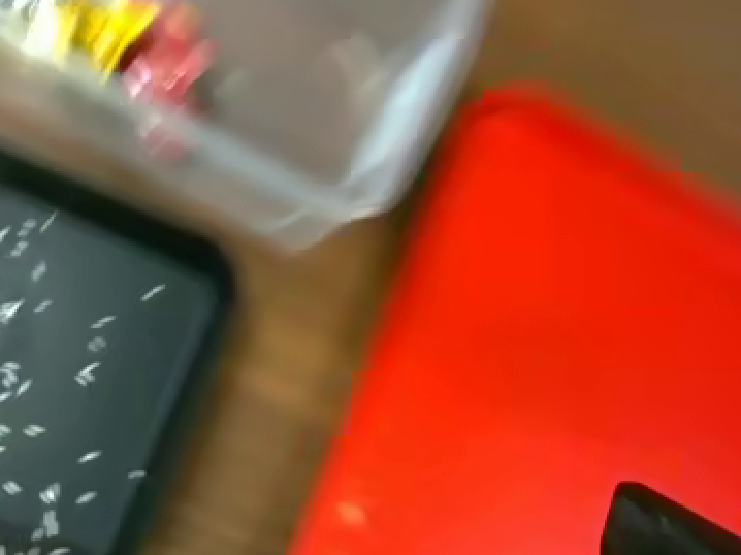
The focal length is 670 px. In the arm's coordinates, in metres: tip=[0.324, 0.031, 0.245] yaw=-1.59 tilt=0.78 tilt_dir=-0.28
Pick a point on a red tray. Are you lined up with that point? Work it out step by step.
Red tray: at (599, 351)
Going straight down, the gripper lands at: (153, 490)
Gap right in the picture ≈ 0.268 m
Gap up in the picture ≈ 0.084 m
Picture right, in the arm's axes = (cos(yaw), sin(yaw)) = (cos(-1.59), sin(-1.59)) = (-0.019, -1.000)
Picture up, in the arm's axes = (-sin(yaw), cos(yaw)) = (1.000, -0.019)
Move = gap right * picture right + gap up * picture up = 0.268 * (-0.019, -1.000) + 0.084 * (1.000, -0.019) = (0.079, -0.270) m
Target = tip + move = (0.324, 0.031) + (0.079, -0.270) = (0.403, -0.239) m
Length of the move = sqrt(0.079^2 + (-0.270)^2) = 0.281 m
Lined up (within 0.02 m)? 0.281 >= 0.02, so no
